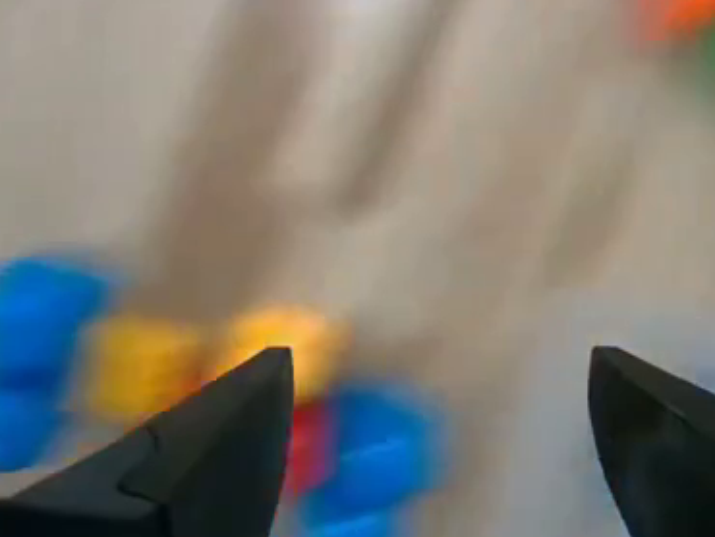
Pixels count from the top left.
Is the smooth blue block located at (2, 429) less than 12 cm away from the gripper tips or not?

No.

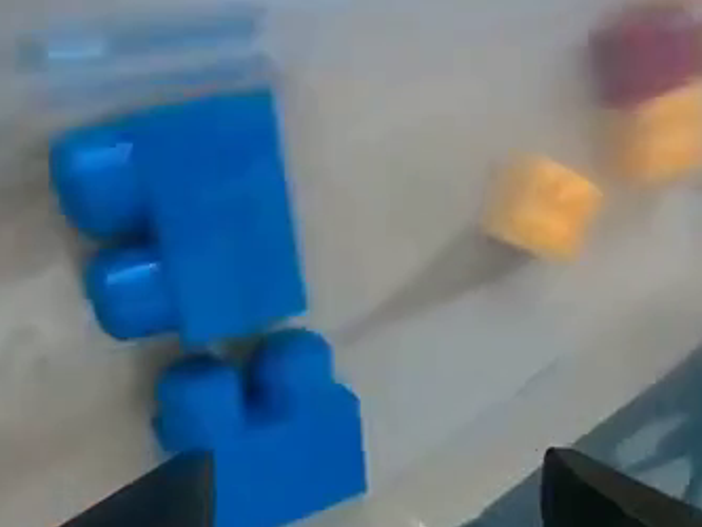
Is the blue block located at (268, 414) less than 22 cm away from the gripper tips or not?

Yes.

